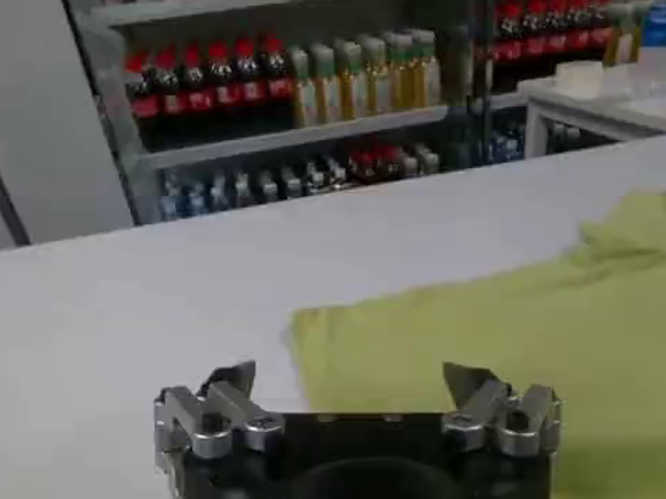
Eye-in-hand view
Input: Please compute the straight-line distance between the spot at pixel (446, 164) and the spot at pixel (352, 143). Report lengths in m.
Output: 0.31
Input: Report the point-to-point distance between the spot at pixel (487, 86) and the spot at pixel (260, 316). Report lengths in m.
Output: 1.11
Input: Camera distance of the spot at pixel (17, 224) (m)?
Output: 1.84
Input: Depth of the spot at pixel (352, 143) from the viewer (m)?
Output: 1.53
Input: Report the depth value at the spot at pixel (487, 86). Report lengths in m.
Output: 1.27
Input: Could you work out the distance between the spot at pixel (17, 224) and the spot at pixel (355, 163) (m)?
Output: 1.42
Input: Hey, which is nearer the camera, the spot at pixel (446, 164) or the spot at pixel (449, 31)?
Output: spot at pixel (449, 31)
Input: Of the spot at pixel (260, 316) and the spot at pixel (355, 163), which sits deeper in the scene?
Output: spot at pixel (355, 163)
